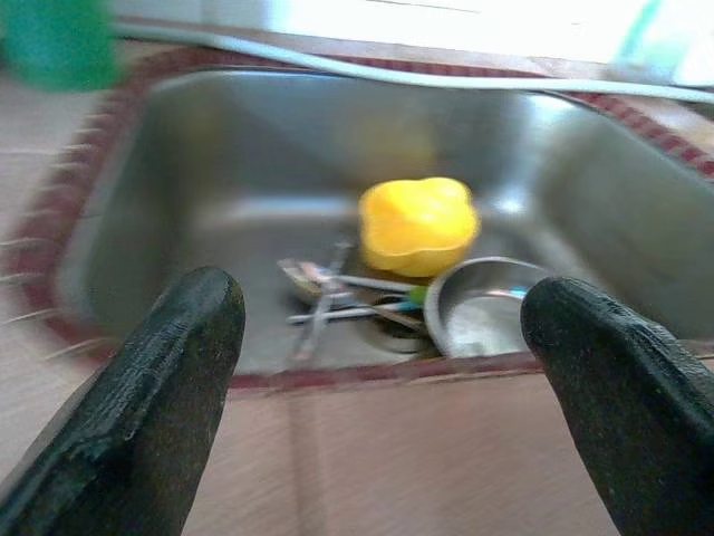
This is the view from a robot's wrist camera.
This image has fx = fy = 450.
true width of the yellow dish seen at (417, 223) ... 10.9 cm
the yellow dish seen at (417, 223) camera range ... 40.9 cm
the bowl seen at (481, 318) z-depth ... 38.1 cm
